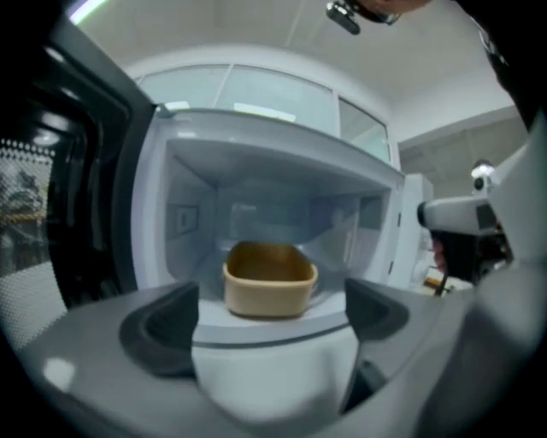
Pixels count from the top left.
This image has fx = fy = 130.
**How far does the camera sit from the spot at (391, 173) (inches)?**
I'd say 5.6 in.

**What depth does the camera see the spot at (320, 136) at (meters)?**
The depth is 0.111 m.

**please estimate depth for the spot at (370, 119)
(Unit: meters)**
Roughly 1.184 m from the viewpoint.

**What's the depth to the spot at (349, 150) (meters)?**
Its depth is about 0.122 m.

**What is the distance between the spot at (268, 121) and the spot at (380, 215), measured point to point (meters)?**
Around 0.205 m.

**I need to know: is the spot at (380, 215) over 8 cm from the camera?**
Yep

